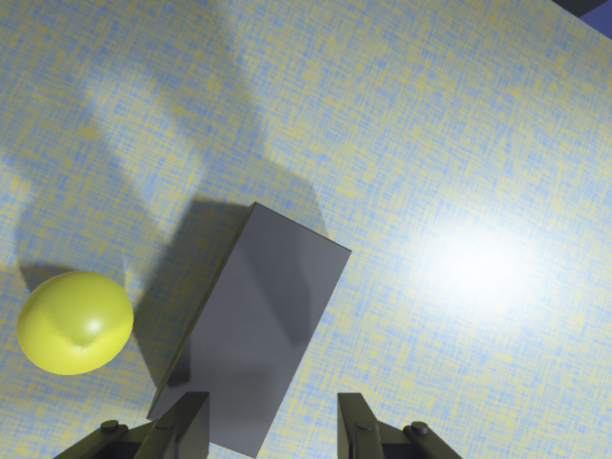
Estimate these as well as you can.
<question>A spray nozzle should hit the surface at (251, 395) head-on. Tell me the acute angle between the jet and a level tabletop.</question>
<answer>around 90°</answer>
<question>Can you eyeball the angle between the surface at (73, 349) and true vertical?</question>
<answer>around 68°</answer>
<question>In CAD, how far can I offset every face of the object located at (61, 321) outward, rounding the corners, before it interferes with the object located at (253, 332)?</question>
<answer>around 0.8 in</answer>
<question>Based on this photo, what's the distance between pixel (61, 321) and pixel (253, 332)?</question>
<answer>around 2.7 in</answer>
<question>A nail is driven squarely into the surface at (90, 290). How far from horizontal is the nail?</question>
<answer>around 37°</answer>
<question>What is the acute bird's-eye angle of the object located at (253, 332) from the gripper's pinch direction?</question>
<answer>around 64°</answer>
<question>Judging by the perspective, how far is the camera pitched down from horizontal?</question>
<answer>around 77°</answer>
